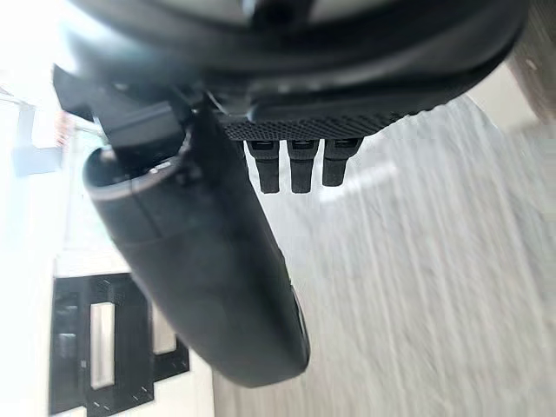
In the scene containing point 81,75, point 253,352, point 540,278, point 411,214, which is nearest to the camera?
point 81,75

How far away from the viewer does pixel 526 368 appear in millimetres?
528

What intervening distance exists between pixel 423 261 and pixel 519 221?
22.6cm

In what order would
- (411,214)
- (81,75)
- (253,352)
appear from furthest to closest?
(411,214), (253,352), (81,75)

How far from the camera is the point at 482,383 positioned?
583 millimetres

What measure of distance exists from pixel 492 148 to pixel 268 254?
73.5 centimetres

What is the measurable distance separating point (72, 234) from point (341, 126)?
1.636 m

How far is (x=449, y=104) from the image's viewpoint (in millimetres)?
674

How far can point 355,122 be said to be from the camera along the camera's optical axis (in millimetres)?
72

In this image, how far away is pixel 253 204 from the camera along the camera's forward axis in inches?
2.51

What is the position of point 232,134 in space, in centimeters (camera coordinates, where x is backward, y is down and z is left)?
(-8.8, -2.6, 1.7)

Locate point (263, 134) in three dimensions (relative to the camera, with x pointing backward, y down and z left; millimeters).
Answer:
(-88, -26, 7)

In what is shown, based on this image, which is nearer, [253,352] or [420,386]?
[253,352]

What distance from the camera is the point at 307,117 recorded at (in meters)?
0.060

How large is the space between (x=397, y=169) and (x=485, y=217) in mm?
255

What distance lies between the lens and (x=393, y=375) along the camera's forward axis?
2.440ft

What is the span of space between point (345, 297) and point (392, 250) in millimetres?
239

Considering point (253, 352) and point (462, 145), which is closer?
point (253, 352)

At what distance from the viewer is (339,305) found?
0.906m

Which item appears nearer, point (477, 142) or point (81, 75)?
point (81, 75)

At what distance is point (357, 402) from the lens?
0.826 m

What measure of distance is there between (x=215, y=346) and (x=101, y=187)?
0.154 feet

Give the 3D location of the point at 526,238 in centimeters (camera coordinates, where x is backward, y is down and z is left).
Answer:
(-54.5, 5.6, -50.9)
